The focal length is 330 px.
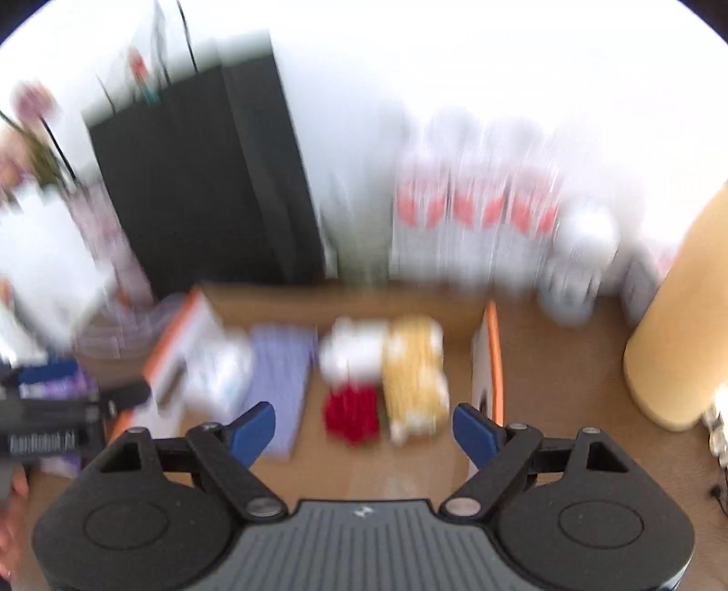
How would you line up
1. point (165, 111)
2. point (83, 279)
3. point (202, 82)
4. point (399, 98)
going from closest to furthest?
point (202, 82) < point (165, 111) < point (399, 98) < point (83, 279)

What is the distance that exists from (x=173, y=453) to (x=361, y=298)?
0.895 feet

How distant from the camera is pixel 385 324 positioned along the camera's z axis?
0.34 meters

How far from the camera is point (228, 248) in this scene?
36.5 cm

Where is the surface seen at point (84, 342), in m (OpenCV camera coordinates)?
(-0.504, 0.026, 0.456)

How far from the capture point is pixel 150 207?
342 mm

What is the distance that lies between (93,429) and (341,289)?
0.35 metres

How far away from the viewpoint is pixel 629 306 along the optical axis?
0.36m

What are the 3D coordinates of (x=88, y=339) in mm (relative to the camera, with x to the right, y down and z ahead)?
(-494, 20, 459)

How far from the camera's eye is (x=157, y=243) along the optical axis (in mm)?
384

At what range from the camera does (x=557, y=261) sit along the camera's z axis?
0.36 meters

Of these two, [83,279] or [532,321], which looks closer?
[532,321]

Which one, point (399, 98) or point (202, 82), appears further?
point (399, 98)

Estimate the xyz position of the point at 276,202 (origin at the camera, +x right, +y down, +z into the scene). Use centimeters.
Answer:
(-9.5, -13.6, 33.9)

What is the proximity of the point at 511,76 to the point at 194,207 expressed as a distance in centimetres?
37.5

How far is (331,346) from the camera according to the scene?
33.6 centimetres

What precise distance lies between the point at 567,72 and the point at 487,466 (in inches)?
15.22

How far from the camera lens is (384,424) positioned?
31.0cm

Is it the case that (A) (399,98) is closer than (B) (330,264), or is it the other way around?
(A) (399,98)

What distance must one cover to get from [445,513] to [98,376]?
1.816 ft

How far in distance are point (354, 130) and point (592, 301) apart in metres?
0.37

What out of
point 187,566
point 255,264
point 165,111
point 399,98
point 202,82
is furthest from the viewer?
point 255,264

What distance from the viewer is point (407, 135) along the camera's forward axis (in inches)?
12.14
